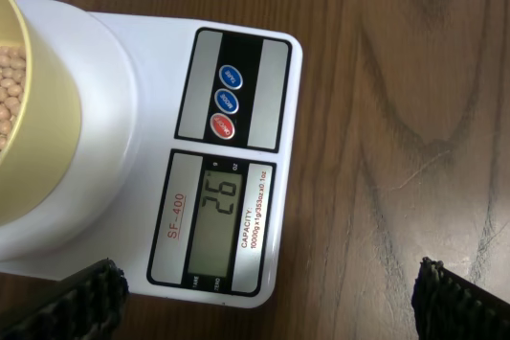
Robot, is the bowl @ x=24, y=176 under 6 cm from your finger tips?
No.

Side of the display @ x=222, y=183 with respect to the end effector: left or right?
Left.

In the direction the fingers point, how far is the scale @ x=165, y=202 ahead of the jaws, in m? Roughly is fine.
0.06 m.

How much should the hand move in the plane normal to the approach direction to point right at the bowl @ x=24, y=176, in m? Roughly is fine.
Left 0.09 m, up 0.02 m.

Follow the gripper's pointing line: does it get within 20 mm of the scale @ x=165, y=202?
No.

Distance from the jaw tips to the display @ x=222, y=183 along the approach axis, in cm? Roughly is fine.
7 cm.

